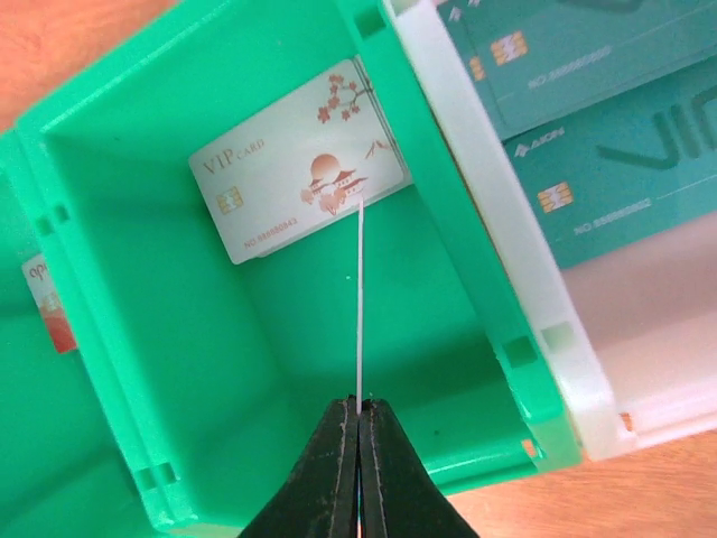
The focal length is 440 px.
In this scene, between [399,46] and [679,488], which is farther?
[679,488]

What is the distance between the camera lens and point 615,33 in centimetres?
14.3

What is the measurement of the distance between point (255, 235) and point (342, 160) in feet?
0.165

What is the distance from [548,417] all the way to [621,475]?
0.100m

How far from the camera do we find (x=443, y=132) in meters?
0.107

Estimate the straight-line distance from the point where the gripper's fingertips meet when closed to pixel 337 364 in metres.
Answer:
0.107

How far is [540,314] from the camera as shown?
10.3cm

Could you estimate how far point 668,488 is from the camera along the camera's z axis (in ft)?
0.556

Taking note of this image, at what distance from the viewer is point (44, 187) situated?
140mm

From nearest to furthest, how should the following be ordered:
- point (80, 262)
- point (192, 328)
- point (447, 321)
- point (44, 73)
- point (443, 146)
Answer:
point (443, 146), point (80, 262), point (192, 328), point (447, 321), point (44, 73)

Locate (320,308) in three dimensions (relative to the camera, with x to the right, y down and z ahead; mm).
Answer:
(-16, 20, 201)

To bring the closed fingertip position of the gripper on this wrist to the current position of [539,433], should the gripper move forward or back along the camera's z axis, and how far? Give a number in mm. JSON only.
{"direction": "forward", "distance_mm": 19}

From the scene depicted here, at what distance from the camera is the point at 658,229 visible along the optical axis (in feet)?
0.521

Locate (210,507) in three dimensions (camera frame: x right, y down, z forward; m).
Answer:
(-0.046, 0.077, 0.139)

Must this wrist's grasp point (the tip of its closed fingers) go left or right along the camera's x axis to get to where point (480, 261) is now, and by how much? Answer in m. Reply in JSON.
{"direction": "right", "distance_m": 0.030}

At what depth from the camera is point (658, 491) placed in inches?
6.71

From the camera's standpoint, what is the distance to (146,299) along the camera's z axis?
150 millimetres

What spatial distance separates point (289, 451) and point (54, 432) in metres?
0.127

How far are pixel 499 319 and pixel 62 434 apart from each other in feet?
0.755

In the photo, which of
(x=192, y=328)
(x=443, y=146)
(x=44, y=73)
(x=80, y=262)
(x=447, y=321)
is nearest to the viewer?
(x=443, y=146)

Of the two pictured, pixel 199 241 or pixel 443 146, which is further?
pixel 199 241

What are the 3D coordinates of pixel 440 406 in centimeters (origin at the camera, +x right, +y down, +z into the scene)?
(3.6, 5.9, 18.6)

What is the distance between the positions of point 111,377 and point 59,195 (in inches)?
2.37

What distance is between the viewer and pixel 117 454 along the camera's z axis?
0.243 m

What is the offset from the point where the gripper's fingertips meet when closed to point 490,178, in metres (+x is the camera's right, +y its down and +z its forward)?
(0.031, -0.054, 0.008)

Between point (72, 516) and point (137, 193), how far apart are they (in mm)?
166
